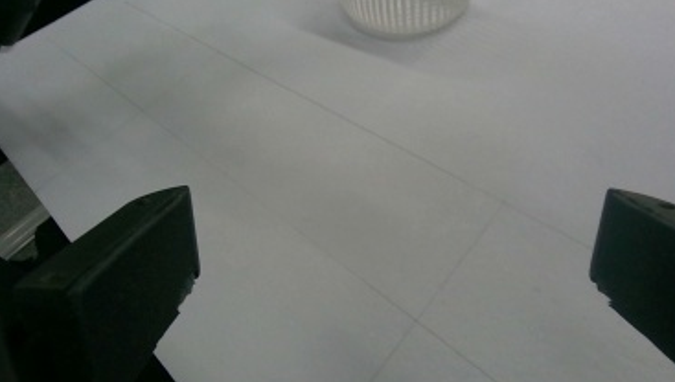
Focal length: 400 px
Query: So is the surface at (254, 72) further from the camera than 0.7m, would you say? Answer yes or no.
Result: no
Query: I want to know how far the surface at (341, 300) is from the surface at (657, 146). Tell me briefly.
Result: Straight-line distance, the surface at (341, 300) to the surface at (657, 146): 0.224m.
Query: Estimate the distance from the camera to the surface at (341, 300). Use a full sentence.
Result: The camera is separated from the surface at (341, 300) by 0.235m.
Query: Determine whether the surface at (216, 125) is positioned at a distance of less than 0.16m from the camera. Answer yes or no.
Result: no
Query: Depth-wise, which is further back, the surface at (444, 186) or the surface at (444, 377)? Use a full sentence.
Result: Comparing the surface at (444, 186) with the surface at (444, 377), the object at greater depth is the surface at (444, 186).
Query: How far back from the lens is the surface at (205, 292)? Use a full sentence.
Result: From where the picture was taken, the surface at (205, 292) is about 0.255m away.
